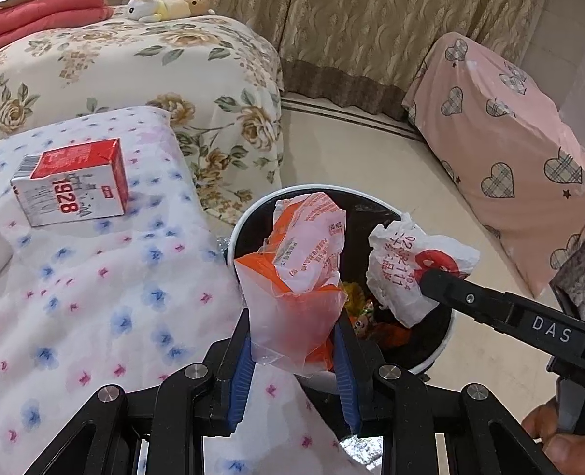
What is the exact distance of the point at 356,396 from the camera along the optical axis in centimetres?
7.2

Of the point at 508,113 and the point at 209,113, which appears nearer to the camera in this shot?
the point at 209,113

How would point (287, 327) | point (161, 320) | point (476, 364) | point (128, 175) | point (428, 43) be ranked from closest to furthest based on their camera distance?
1. point (287, 327)
2. point (161, 320)
3. point (128, 175)
4. point (476, 364)
5. point (428, 43)

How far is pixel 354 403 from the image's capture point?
7.1cm

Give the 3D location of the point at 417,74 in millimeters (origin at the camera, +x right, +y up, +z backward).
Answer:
(861, 1124, -1705)

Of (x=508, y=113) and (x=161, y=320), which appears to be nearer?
(x=161, y=320)

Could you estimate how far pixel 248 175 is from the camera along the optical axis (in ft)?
2.744

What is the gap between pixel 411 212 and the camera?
118.3 cm

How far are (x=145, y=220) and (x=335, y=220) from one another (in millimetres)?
136

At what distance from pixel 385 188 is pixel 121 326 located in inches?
49.41

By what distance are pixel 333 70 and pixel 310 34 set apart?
291 mm

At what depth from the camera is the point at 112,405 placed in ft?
0.197

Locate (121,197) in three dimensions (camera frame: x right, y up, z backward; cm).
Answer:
(-11.8, 2.8, -18.1)

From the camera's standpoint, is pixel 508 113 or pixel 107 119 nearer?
pixel 107 119

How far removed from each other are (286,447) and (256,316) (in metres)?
0.074

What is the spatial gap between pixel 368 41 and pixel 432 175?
3.188 ft

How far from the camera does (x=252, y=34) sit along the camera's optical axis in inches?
40.18

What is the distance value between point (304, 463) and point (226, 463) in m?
0.036

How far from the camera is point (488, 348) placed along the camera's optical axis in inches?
30.55

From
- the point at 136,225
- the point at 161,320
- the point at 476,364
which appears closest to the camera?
the point at 161,320

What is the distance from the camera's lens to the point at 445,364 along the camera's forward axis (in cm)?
71.0

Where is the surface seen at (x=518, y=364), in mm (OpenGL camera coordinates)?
(792, -440, -749)

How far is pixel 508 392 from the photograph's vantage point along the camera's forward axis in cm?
66.8
